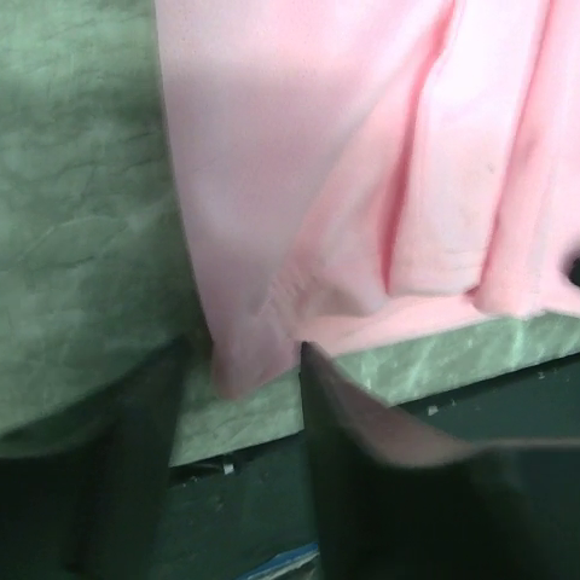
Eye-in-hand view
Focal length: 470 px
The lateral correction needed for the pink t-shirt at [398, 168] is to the right.
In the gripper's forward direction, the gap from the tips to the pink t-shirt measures 0.049 m.
